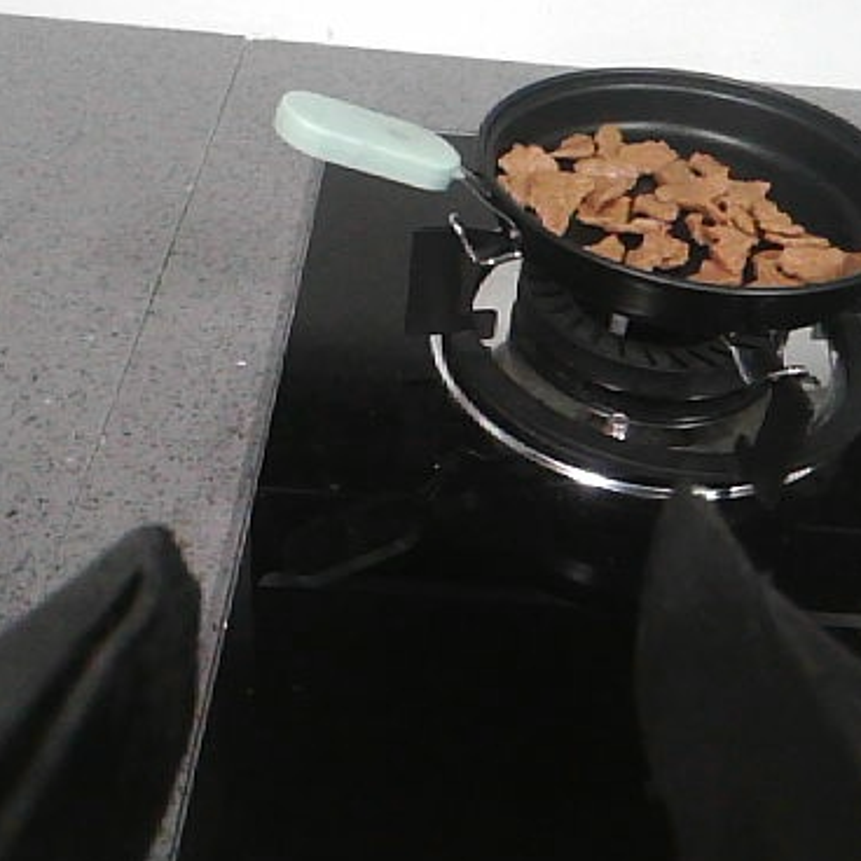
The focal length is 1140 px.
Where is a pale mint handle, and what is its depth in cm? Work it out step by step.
Pixel: (335, 132)
Opposite edges: (276, 114), (462, 169)
Apparent span = sqrt((462 - 276)**2 + (169 - 114)**2) = 194 px
True span ~ 6.5 cm
Distance from the camera = focal length * true span / apparent span = 1140 * 6.5 / 194 = 38.2 cm
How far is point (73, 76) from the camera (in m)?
0.633
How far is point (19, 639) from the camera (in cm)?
9.0
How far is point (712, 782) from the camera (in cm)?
10.2
